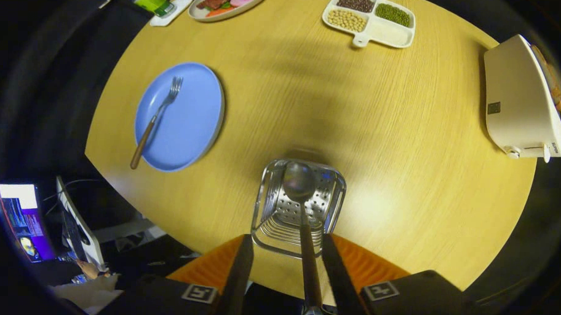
The distance from the camera to the fork at pixel (147, 132) is 302 mm.
In camera coordinates, the spot at pixel (186, 239) has a depth of 323 mm.
As far as I can tell, the blue plate at pixel (191, 129) is 309 mm from the camera.
The estimated depth of the spot at pixel (256, 146) from the camera is 285 mm.
The spot at pixel (207, 194) appears at a camera distance of 304 mm.
